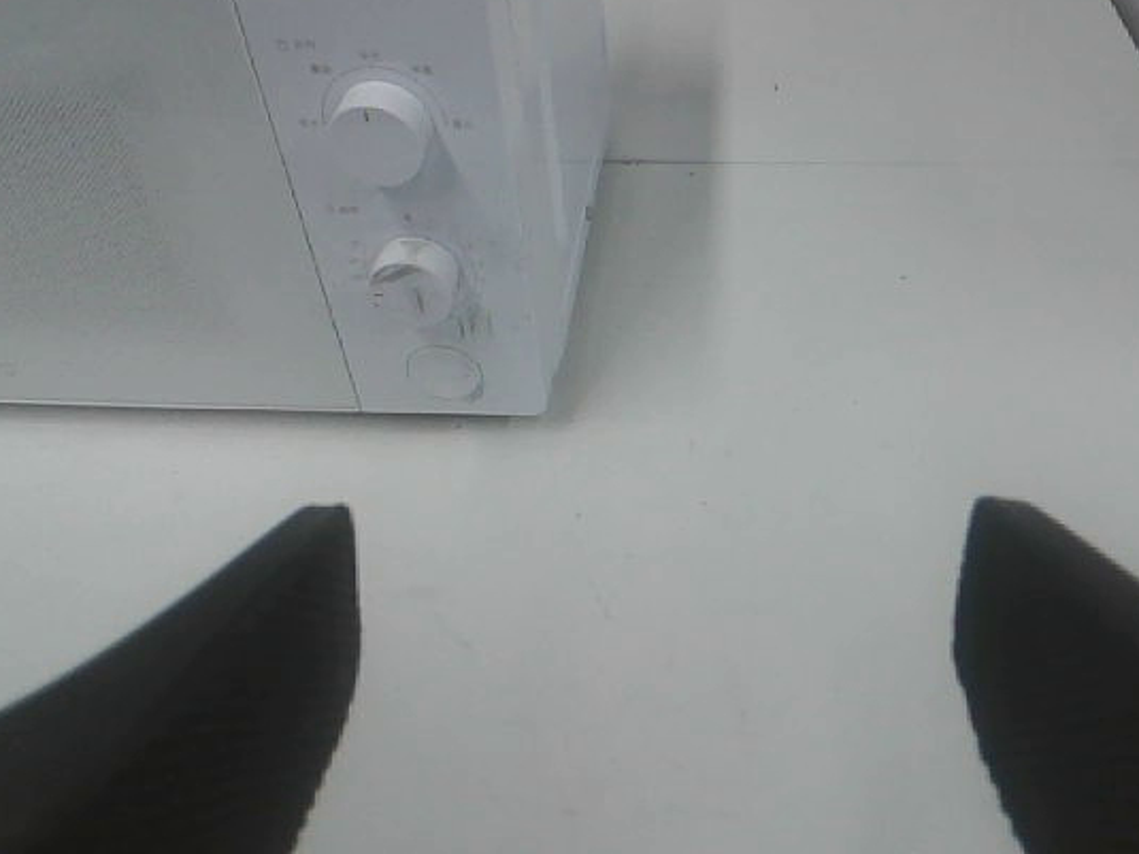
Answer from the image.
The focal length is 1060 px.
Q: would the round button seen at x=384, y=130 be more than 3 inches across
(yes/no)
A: no
